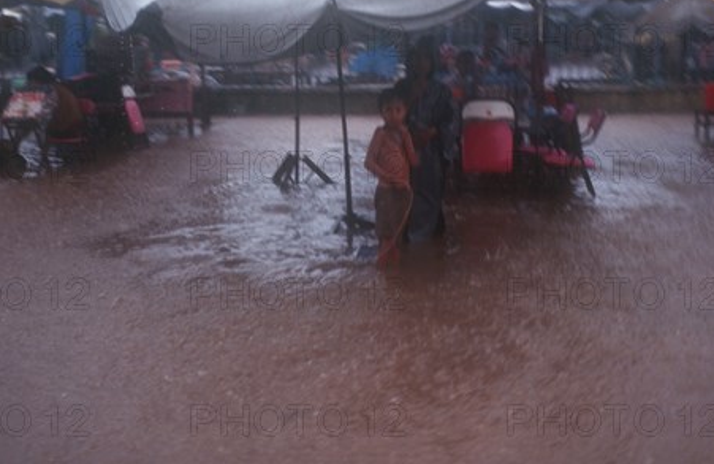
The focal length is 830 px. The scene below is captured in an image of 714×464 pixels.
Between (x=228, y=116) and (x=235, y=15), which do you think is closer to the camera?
(x=235, y=15)

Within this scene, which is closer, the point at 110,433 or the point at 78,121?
the point at 110,433

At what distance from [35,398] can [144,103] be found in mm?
11473

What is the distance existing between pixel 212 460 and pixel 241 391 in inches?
28.0

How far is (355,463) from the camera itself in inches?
148

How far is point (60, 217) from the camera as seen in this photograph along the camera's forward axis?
8582 millimetres

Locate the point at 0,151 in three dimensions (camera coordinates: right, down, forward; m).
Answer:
(-4.76, -1.08, 10.99)

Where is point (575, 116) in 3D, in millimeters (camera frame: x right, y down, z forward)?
(2537, -1343, 9643)

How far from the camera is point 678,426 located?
4.07 m

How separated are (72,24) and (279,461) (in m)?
14.0

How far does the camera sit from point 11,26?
588 inches

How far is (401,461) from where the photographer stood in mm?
3760

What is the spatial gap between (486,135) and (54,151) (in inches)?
286

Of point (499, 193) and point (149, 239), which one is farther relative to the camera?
point (499, 193)

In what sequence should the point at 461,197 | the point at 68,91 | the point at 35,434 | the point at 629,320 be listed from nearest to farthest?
the point at 35,434 < the point at 629,320 < the point at 461,197 < the point at 68,91

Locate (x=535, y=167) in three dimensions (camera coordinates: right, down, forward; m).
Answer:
(2.18, -0.79, 10.14)

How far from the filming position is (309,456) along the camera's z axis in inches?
150

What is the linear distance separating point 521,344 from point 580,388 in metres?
0.67

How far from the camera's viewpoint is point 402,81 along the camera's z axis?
703cm

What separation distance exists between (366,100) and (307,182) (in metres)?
8.77

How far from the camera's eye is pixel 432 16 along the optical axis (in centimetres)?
596

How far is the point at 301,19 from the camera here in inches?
229

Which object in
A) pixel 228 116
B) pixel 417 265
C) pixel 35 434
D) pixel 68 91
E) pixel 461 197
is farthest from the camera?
pixel 228 116
